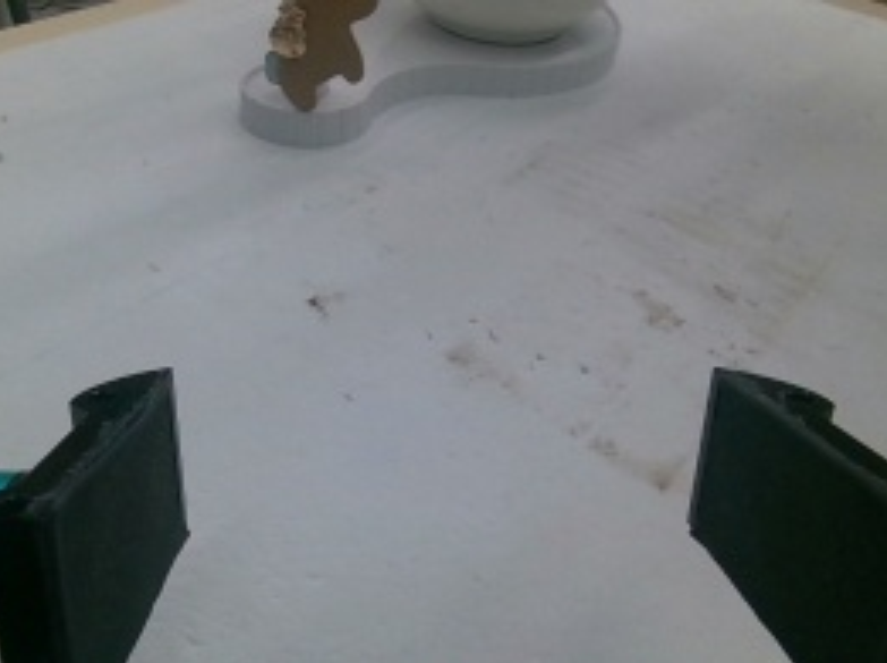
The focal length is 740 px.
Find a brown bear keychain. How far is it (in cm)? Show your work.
Pixel: (317, 56)
Endpoints: (266, 56), (361, 56)
Span in pixels = 361 - 266 = 95 px
Real span ≈ 3.8 cm
Distance from the camera = focal length × real span / span in pixels = 740 × 3.8 / 95 = 29.6 cm
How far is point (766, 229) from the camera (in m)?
0.30
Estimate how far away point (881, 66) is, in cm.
44.5
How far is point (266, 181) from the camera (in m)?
0.29
